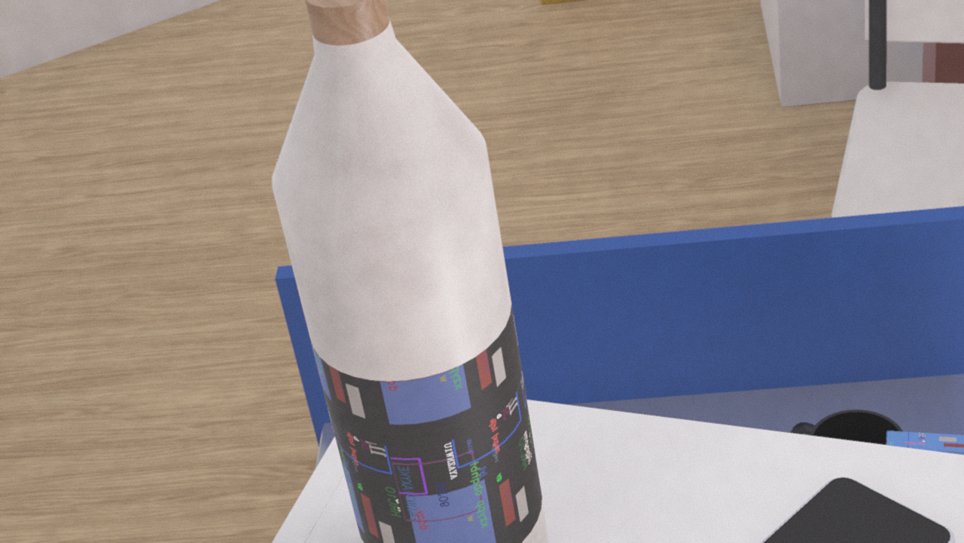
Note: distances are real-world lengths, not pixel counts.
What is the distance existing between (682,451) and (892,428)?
0.58 meters

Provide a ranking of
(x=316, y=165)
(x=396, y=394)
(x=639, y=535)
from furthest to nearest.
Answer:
(x=639, y=535)
(x=396, y=394)
(x=316, y=165)

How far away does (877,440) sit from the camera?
1.41m

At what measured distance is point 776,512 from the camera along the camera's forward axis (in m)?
0.81

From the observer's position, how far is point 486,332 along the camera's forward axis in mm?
686

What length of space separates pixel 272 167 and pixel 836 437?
2.38 meters

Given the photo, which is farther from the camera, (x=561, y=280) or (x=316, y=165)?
(x=561, y=280)

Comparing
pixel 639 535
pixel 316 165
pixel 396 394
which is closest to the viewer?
pixel 316 165

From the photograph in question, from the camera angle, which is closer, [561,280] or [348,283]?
[348,283]

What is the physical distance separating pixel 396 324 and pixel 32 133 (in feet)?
11.24

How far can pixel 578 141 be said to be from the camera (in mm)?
3553

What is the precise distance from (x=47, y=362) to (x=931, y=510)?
2.60m

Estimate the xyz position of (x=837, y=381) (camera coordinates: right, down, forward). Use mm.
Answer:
(340, 106, 1588)

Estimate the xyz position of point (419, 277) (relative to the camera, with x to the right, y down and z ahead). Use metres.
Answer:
(-0.024, 0.002, 0.652)

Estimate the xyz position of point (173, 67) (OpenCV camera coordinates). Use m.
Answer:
(-0.759, -0.501, 4.084)

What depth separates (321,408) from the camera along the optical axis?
1.64 m

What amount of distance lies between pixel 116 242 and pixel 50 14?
93.8cm

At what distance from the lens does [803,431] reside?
4.640 ft

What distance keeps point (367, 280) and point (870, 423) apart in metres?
0.84

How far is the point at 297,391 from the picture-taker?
9.848ft

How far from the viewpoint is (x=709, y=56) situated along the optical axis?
3770 mm

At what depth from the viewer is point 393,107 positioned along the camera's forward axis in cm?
63.1
